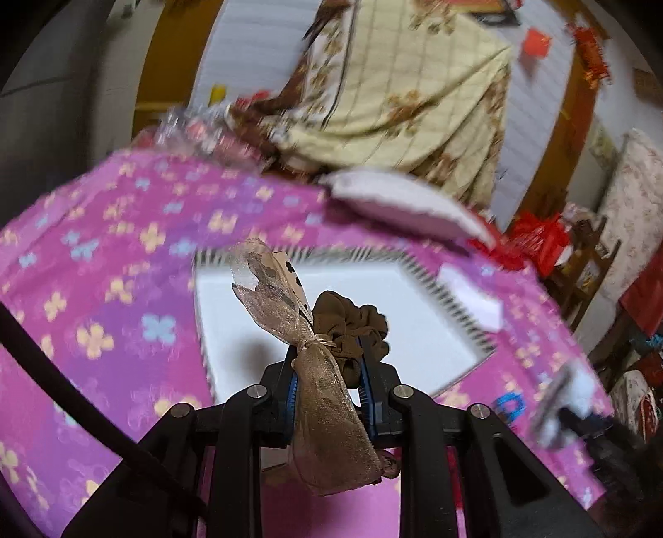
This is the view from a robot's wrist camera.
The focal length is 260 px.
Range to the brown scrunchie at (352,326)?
13.3 cm, roughly.
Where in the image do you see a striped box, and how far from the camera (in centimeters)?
(468,323), 32.0 cm
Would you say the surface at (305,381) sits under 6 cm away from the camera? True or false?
False
